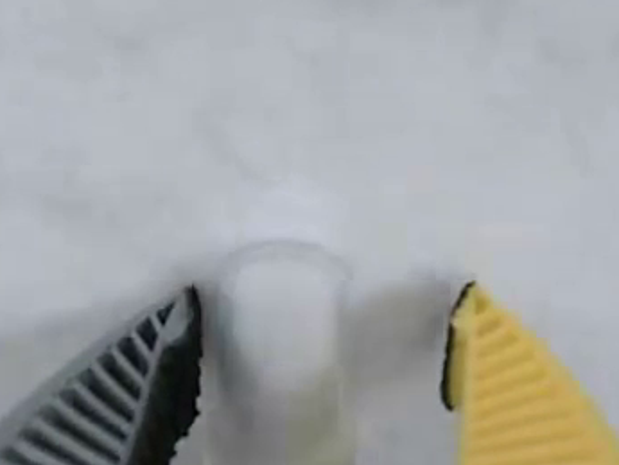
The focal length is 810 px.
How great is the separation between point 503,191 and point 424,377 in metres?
0.039

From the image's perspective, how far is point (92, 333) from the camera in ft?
0.479

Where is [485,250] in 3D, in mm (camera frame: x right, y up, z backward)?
(31, -3, -147)

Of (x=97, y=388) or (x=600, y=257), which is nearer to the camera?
(x=97, y=388)

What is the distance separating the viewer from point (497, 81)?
0.134 metres

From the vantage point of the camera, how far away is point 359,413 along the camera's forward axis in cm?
16.0

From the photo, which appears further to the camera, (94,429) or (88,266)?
(88,266)

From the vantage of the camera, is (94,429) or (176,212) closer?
(94,429)

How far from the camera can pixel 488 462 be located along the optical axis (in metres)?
0.099

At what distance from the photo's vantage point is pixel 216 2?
125mm

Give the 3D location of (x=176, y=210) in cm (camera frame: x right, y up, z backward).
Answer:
(-2.3, 0.4, -13.9)

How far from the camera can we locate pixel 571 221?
5.75 inches

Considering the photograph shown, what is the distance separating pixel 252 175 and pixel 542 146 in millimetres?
49

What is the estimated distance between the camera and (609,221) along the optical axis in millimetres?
147

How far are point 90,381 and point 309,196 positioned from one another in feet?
0.164

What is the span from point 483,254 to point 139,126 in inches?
2.55

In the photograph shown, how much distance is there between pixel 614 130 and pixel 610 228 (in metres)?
0.018

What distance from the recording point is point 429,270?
5.82 inches

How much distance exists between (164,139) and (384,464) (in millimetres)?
80

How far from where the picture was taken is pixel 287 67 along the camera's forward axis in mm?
130

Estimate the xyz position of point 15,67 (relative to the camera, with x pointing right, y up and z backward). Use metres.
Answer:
(-0.047, 0.026, -0.126)
